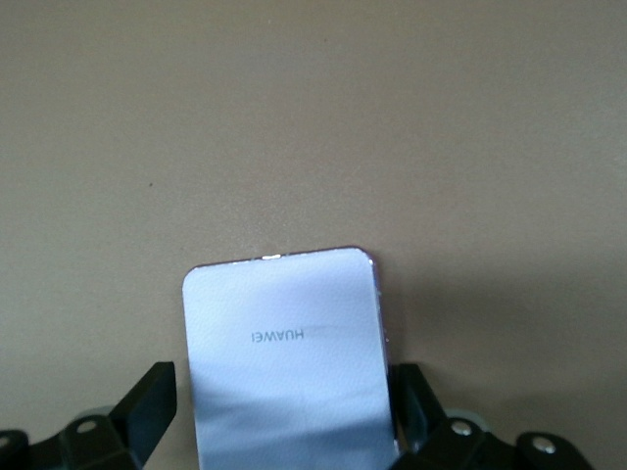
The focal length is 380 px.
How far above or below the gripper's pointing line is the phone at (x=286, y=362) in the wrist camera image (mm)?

15 mm up

